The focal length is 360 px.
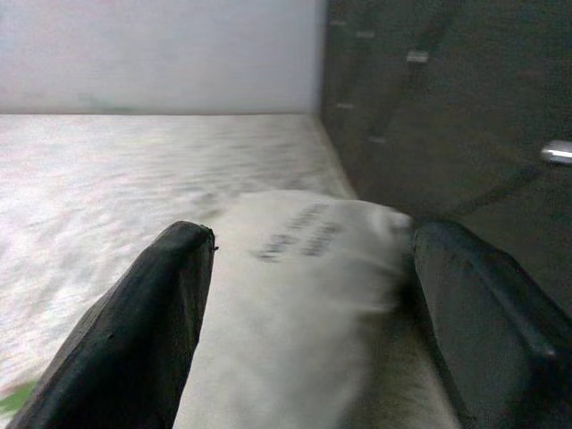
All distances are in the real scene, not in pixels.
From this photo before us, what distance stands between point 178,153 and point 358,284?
2.595 ft

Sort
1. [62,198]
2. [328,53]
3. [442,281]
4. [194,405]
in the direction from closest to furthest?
[442,281] → [194,405] → [62,198] → [328,53]

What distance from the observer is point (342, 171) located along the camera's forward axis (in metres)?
0.954

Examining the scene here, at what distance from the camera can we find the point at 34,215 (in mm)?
791

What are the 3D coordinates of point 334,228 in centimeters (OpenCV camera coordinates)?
(6.5, 2.3, 49.6)

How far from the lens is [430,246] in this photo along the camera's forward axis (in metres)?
0.097

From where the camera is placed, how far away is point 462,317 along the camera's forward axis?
0.080 m

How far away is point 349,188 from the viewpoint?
88.5cm

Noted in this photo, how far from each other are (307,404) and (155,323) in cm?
29.0

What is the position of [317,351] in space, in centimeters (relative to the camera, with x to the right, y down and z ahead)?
(2.9, 13.4, 34.9)

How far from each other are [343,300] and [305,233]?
106 mm

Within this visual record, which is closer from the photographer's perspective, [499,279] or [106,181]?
[499,279]

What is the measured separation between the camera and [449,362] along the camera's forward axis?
0.283 feet

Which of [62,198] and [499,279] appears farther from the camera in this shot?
[62,198]

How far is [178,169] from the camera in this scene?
3.228 ft

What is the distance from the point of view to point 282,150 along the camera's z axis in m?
1.096

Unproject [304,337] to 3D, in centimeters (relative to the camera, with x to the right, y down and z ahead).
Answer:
(1.7, 12.1, 35.3)

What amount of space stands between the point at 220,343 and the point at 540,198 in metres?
0.306

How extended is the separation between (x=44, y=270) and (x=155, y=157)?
0.470 m

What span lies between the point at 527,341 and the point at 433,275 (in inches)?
1.39

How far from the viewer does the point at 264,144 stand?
113.2 cm

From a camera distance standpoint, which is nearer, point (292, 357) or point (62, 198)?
point (292, 357)

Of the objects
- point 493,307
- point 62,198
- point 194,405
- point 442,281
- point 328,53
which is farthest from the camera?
point 328,53
